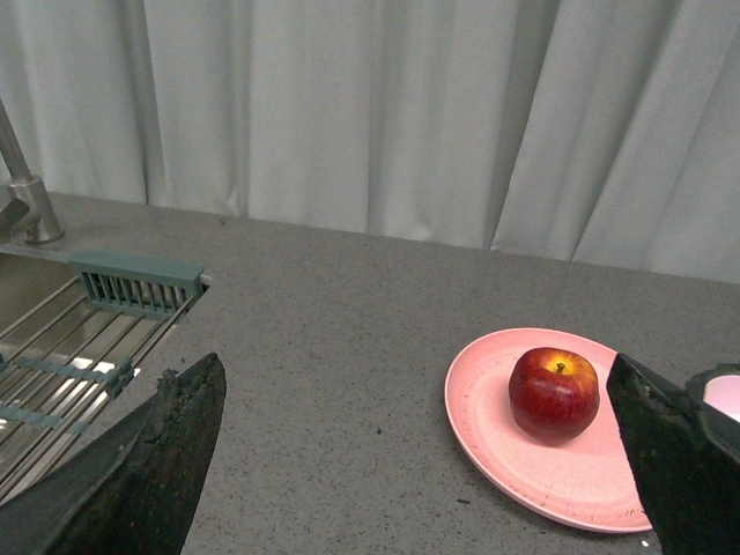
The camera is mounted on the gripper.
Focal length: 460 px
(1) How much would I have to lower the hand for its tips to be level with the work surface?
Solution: 28.0 centimetres
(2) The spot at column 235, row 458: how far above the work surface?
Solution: 0.0 centimetres
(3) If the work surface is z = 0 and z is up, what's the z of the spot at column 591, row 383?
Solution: 7.5 centimetres
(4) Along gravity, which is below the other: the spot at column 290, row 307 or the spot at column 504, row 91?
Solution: The spot at column 290, row 307
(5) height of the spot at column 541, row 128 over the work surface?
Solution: 20.3 centimetres
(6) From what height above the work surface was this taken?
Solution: 35.0 centimetres
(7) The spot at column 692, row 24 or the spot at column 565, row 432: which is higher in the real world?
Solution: The spot at column 692, row 24
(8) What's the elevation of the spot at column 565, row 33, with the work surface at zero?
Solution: 31.5 centimetres
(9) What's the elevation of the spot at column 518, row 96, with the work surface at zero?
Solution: 23.5 centimetres
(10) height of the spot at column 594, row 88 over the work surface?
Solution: 25.5 centimetres
